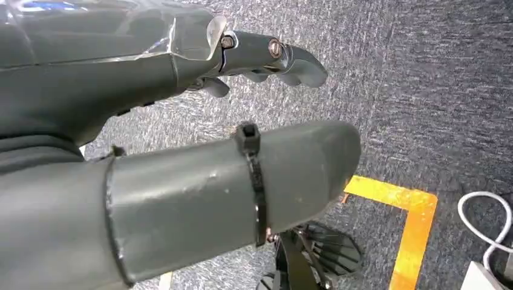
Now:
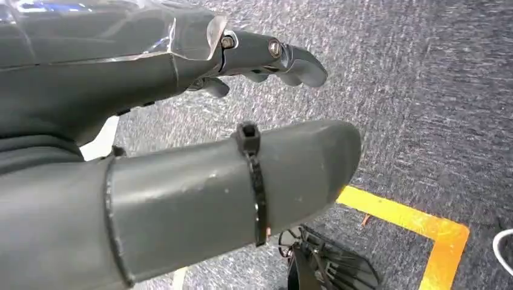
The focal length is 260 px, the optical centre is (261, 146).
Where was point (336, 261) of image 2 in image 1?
[320, 241]
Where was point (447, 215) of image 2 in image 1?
[418, 186]
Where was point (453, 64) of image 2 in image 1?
[414, 46]
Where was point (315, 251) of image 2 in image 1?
[300, 233]
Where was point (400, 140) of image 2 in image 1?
[372, 120]
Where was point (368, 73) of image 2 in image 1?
[338, 59]
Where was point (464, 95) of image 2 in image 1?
[426, 74]
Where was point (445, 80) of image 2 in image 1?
[409, 62]
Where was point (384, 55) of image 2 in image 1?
[352, 41]
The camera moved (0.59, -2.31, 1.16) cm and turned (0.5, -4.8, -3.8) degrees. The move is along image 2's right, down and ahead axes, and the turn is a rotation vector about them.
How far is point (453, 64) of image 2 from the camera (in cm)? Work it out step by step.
Match in image 1: (414, 46)
Lens distortion: small
Corrected for the turn = (414, 46) rotated by (-0.5, 4.8, 3.8) degrees = (451, 55)
Disparity in y = 55 − 64 = -9 px, too small to triangulate
Depth by eye ≈ 51.6 cm
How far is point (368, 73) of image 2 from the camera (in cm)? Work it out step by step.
Match in image 1: (338, 59)
Lens distortion: small
Corrected for the turn = (338, 59) rotated by (-0.5, 4.8, 3.8) degrees = (368, 65)
Disparity in y = 65 − 73 = -8 px, too small to triangulate
Depth by eye ≈ 60.2 cm
